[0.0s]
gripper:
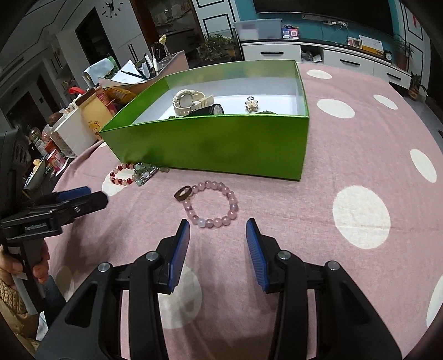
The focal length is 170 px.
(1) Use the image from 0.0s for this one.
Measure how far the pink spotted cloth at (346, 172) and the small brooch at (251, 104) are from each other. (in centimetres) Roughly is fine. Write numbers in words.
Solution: Seventeen centimetres.
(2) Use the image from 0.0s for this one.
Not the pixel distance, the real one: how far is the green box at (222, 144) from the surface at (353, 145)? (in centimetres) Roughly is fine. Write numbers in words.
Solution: Seventeen centimetres.
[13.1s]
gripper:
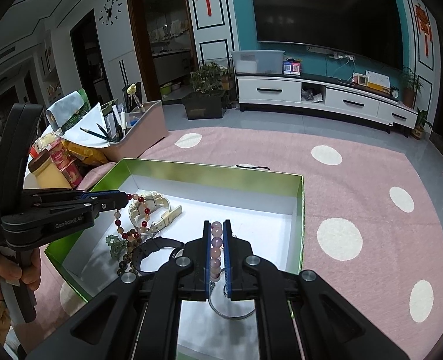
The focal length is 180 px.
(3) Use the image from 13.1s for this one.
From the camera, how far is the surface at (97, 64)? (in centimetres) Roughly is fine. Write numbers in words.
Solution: Two hundred sixty-eight centimetres.
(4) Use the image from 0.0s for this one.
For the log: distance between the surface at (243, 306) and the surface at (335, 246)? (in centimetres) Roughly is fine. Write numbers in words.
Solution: Nine centimetres.
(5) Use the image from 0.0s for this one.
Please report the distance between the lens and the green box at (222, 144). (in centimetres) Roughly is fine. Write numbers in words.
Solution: Fifteen centimetres.
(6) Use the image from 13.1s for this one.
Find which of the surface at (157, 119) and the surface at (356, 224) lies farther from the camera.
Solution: The surface at (157, 119).
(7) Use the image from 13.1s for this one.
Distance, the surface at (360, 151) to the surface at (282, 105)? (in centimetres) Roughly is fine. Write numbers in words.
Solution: One hundred thirty-nine centimetres.
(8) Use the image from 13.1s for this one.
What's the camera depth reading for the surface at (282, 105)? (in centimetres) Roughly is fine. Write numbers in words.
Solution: One hundred fifty-four centimetres.
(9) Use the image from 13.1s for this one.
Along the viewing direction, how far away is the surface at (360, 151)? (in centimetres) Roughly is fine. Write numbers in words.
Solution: Thirty-three centimetres.
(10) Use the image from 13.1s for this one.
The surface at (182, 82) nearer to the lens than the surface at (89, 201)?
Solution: No.
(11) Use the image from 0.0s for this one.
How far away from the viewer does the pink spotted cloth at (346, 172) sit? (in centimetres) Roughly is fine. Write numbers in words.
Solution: Fifteen centimetres.
